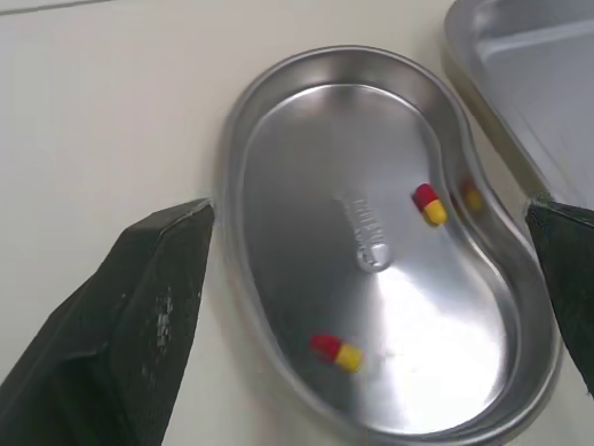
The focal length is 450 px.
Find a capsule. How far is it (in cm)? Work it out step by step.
Location: (428, 202)
Edges: (418, 187), (442, 223)
Apparent span = sqrt((442 - 418)**2 + (223 - 187)**2) = 43 px
True span ~ 1.9 cm
Depth = focal length * true span / apparent span = 450 * 1.9 / 43 = 19.9 cm
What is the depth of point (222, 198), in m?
0.173
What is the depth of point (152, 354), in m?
0.065
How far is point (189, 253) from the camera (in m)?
0.084
